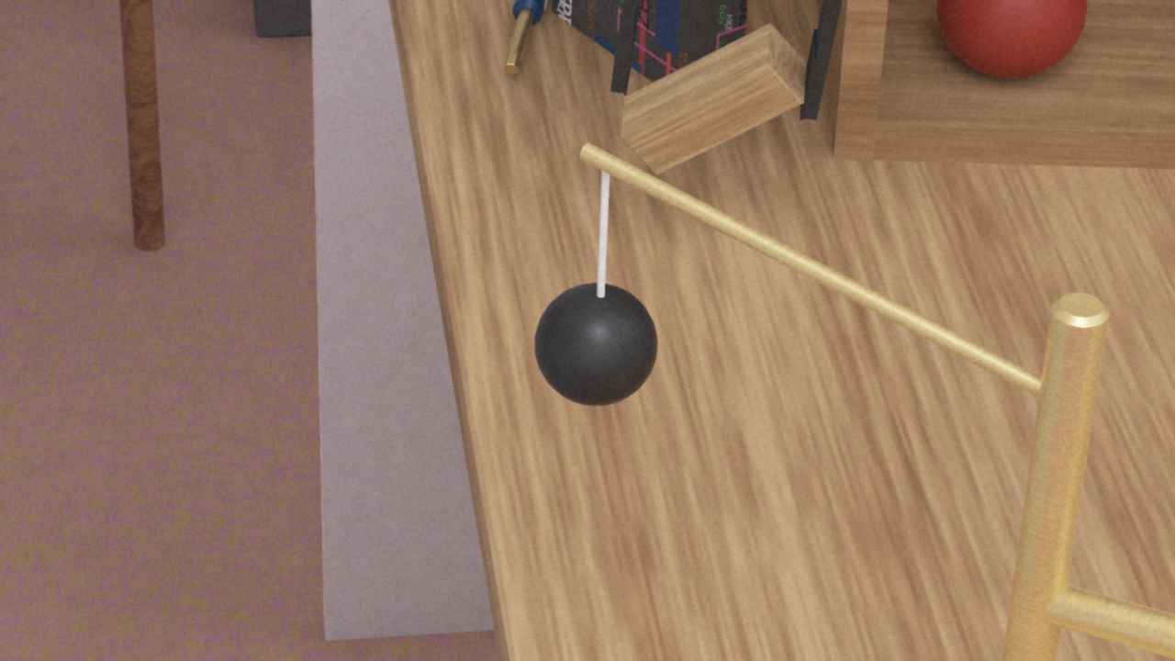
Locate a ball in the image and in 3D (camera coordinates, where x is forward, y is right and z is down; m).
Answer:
(596, 344), at (1.021, 0.003, 0.004)

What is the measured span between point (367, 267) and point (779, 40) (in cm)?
100.6

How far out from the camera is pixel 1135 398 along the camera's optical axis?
127.7 centimetres

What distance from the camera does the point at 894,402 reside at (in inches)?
49.99

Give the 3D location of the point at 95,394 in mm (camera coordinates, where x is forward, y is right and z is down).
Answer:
(2696, -411, 53)

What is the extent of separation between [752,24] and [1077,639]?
1.457 feet

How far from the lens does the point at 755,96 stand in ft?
4.187

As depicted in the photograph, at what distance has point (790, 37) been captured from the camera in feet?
4.919

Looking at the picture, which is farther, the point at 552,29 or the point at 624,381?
the point at 552,29

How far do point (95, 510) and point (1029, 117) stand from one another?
1317 millimetres

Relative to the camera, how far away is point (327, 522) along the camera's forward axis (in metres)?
2.385

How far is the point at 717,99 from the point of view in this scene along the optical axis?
1279 millimetres

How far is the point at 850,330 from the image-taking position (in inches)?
51.51

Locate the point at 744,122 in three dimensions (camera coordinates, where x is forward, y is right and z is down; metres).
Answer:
(1.286, 0.062, -0.083)

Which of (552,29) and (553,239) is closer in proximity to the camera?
(553,239)

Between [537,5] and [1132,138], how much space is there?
0.926ft

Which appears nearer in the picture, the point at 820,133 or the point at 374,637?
the point at 820,133

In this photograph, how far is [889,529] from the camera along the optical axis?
3.953 ft
